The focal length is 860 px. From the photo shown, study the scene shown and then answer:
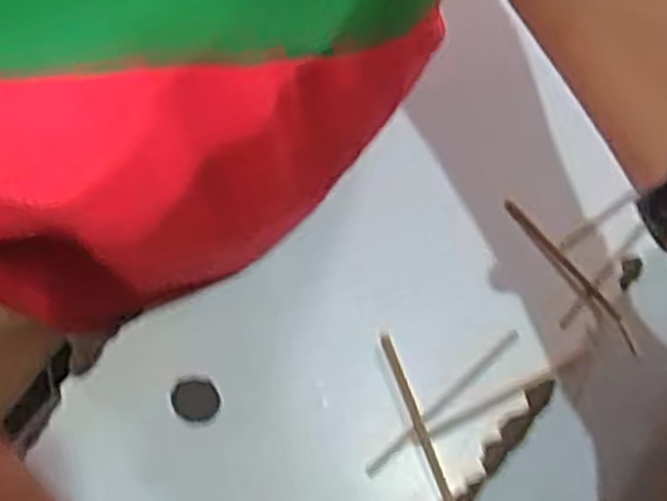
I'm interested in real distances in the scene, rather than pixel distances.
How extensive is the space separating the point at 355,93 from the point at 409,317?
5.65 inches

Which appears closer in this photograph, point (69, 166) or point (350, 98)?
point (69, 166)

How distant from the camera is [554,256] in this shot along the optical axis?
474mm

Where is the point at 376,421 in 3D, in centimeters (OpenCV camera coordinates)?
(2.2, 8.8, 44.4)

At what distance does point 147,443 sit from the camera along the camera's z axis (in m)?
0.432

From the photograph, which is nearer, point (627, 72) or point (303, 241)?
point (627, 72)

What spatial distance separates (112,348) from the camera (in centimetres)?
44.1

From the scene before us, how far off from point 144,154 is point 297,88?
0.074m

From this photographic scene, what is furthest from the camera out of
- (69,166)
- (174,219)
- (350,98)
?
(350,98)

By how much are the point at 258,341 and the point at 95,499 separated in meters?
0.113

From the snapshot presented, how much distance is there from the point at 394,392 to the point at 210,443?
9.9 cm

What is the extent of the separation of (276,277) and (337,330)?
4.3 cm

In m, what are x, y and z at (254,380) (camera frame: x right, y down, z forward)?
(-0.041, 0.068, 0.446)

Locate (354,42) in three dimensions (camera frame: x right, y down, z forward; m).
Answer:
(0.008, -0.080, 0.335)

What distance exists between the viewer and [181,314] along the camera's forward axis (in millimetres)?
447

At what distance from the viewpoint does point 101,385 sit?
0.437m

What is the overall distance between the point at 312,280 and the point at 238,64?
0.189m

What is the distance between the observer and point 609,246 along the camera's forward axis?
47.8 centimetres

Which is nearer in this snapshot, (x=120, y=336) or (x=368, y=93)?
(x=368, y=93)

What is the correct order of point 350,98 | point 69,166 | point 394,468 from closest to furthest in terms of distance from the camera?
point 69,166, point 350,98, point 394,468

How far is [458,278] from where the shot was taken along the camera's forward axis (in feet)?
1.517

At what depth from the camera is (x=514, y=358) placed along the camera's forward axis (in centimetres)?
45.5

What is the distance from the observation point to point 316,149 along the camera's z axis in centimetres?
35.8
